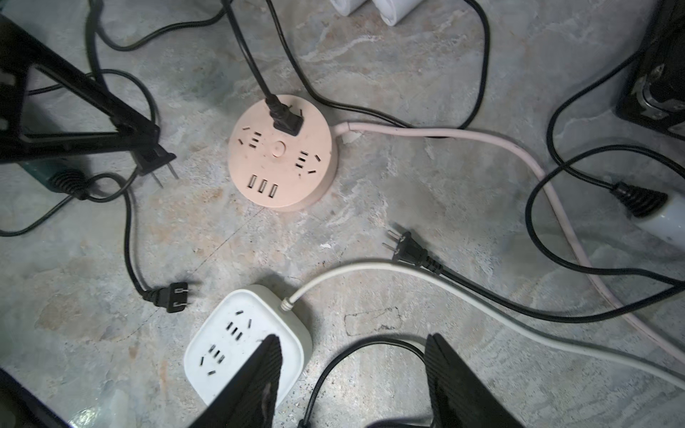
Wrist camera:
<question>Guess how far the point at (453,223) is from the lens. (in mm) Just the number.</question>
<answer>239</answer>
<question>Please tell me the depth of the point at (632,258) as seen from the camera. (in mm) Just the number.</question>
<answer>216</answer>
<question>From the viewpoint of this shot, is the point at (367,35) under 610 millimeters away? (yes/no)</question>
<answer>Yes</answer>
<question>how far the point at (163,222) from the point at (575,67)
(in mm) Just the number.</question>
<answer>468</answer>
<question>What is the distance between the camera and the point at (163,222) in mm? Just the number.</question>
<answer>278</answer>
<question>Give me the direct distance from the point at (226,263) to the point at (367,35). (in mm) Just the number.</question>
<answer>286</answer>
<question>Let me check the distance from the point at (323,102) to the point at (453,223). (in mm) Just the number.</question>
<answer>184</answer>
